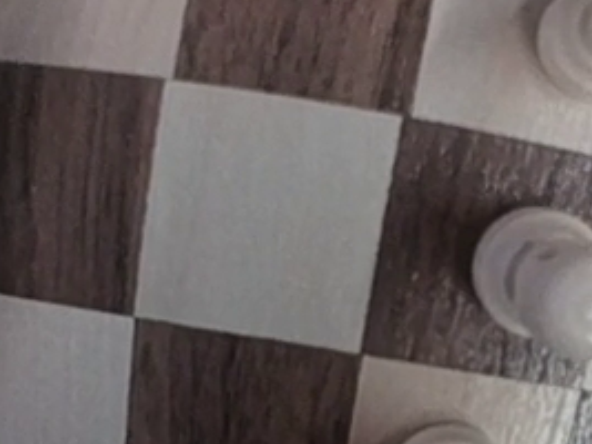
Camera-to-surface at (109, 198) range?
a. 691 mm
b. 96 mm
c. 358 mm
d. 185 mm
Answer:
b
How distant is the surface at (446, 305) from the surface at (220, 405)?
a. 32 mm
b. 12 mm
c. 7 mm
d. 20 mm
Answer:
a
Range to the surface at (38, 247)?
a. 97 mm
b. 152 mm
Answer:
a
